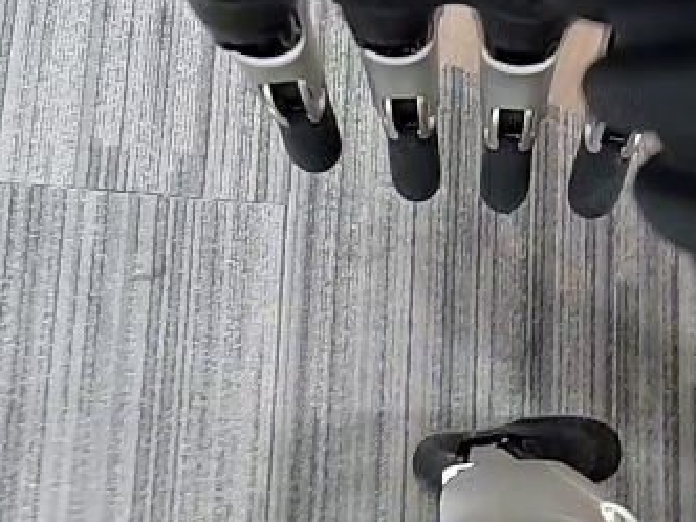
Query: If you measured straight from the spot at (187, 332) to the spot at (336, 244) with a ruler, what would you get? Reply in plain English.
Result: About 15.2 centimetres, straight-line.
Query: Tell me the distance from the viewpoint to the spot at (537, 307). Reply in plain English.
Result: Around 58.6 centimetres.
Query: how far between the spot at (474, 300) and the spot at (493, 401)
Reply in plain English.
Result: Roughly 9.4 centimetres.
Query: how far away is the spot at (97, 397) from the camera in this shot
Reply in plain English.
Result: That's 59.8 centimetres.
